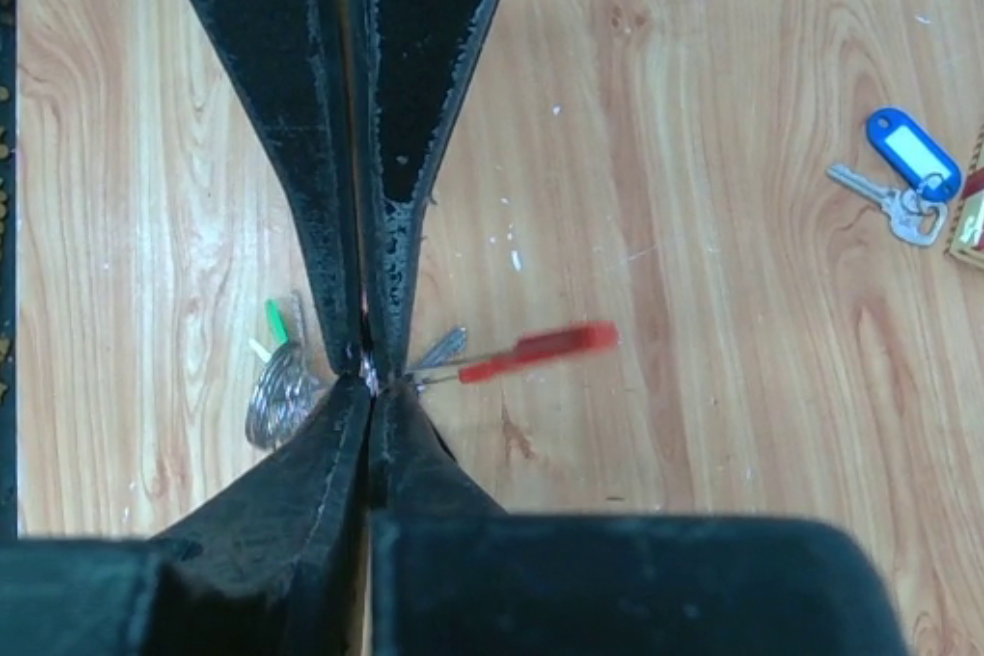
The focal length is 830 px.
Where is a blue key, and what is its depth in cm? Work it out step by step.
Pixel: (909, 161)
Opposite edges: (872, 115), (953, 195)
Apparent size = √((953 - 872)² + (195 - 115)²) = 114 px
Real size ≈ 4.8 cm
Distance = focal length · real size / apparent size = 830 · 4.8 / 114 = 34.9 cm
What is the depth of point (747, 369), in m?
0.344
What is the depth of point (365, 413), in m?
0.125
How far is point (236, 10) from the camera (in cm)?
9.2
